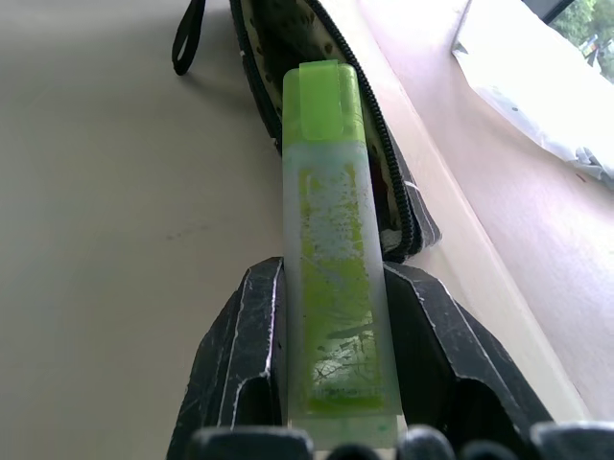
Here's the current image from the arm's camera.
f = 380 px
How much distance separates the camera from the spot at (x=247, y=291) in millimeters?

76 millimeters.

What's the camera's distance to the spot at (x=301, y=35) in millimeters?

171 millimeters.

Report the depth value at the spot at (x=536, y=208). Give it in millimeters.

323 millimeters.

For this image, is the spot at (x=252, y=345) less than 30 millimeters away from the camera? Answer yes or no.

No.

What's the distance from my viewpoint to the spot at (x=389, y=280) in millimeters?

85 millimeters.

